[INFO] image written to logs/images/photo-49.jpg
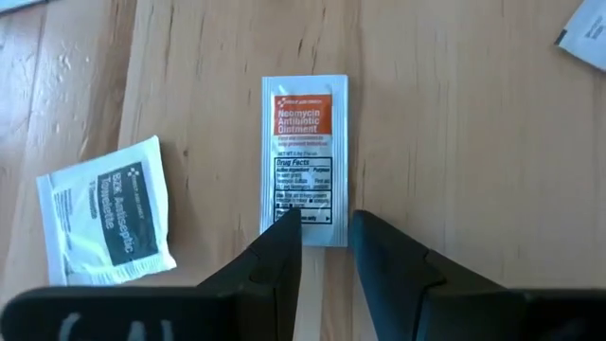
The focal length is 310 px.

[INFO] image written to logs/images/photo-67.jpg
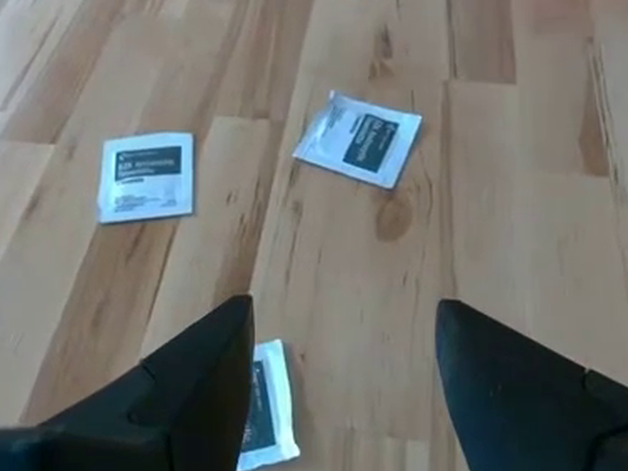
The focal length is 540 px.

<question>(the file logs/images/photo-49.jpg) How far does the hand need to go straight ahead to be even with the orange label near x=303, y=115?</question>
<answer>The approach depth from the fingertips to the orange label near x=303, y=115 is about 1.6 centimeters.</answer>
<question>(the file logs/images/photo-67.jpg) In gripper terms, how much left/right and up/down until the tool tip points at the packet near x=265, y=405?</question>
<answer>Lining the jaws up with the packet near x=265, y=405 requires a translation of 2.8 centimeters left and 9.3 centimeters down.</answer>
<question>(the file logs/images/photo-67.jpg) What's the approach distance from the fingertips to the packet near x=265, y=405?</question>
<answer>The axial distance from the jaws to the packet near x=265, y=405 is 9.6 centimeters.</answer>
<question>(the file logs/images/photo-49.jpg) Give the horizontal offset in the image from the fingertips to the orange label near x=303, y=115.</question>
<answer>Seen from the wrist camera, the orange label near x=303, y=115 is offset from the fingertips by 1.1 centimeters left.</answer>
